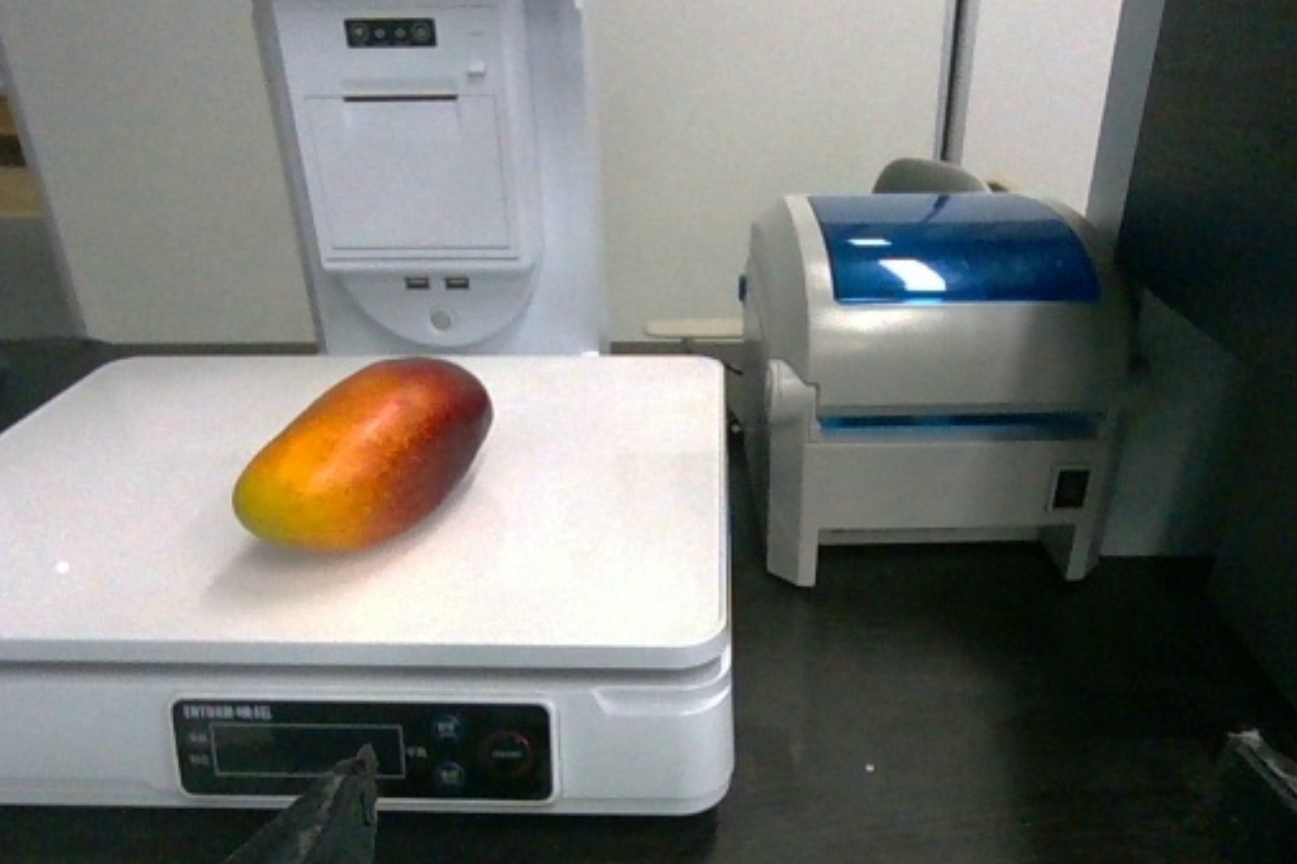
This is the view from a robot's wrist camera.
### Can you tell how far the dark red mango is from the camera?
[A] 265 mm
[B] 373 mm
B

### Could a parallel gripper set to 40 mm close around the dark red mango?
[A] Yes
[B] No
B

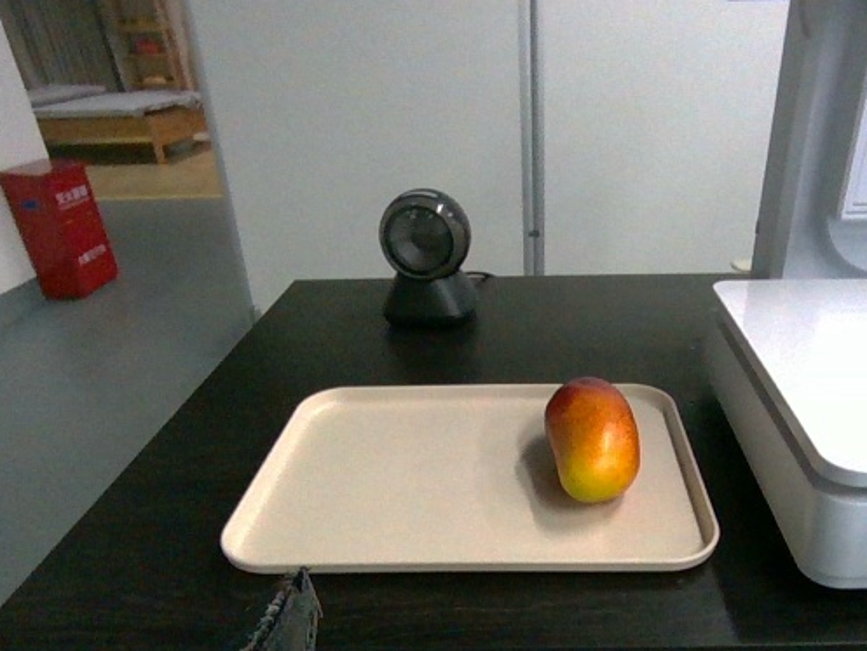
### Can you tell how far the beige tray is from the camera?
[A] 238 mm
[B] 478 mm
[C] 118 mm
B

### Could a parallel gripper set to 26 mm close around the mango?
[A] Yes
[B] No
B

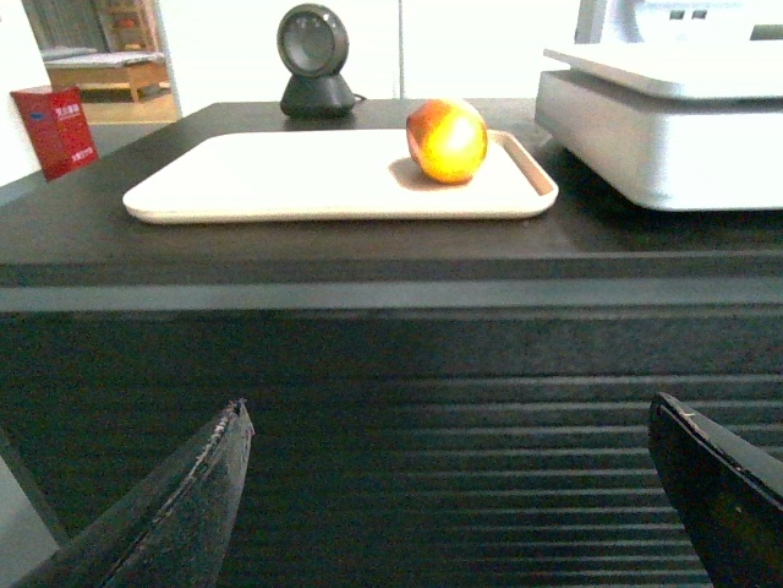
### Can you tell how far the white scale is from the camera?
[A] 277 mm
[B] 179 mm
A

